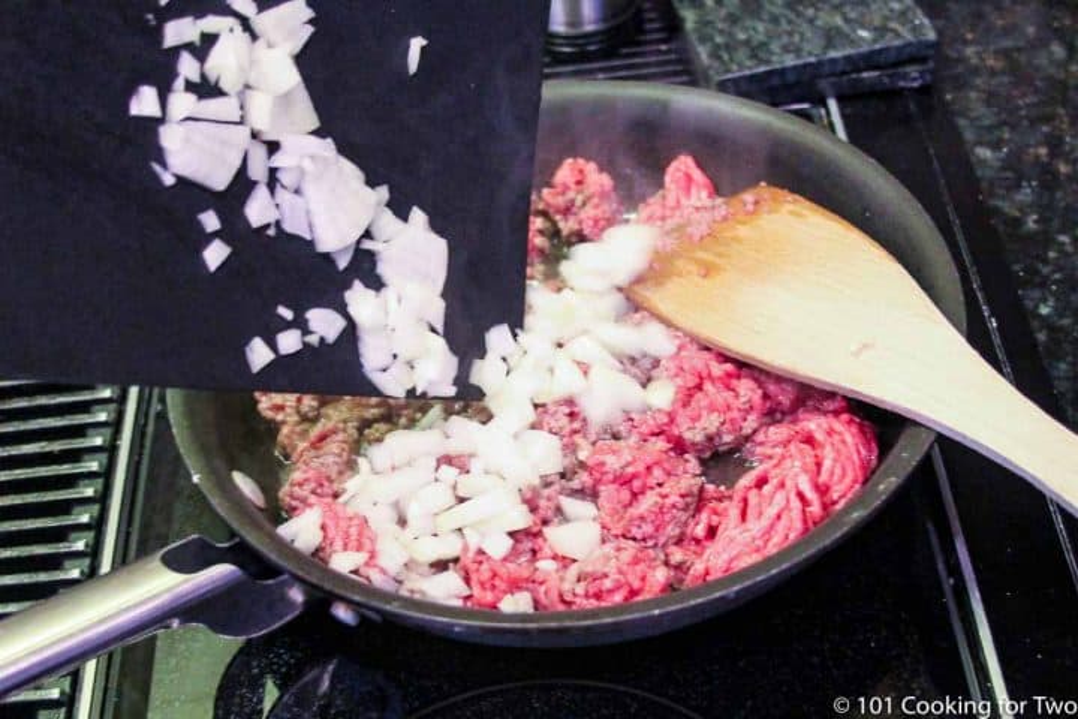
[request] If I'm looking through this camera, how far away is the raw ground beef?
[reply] Roughly 66.5 cm.
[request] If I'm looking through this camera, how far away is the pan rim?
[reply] Roughly 58.1 cm.
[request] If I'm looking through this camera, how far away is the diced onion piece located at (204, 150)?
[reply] Roughly 60.7 cm.
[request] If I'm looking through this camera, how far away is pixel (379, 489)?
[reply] Roughly 66.9 cm.
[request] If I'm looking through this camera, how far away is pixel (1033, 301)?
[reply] Roughly 76.5 cm.
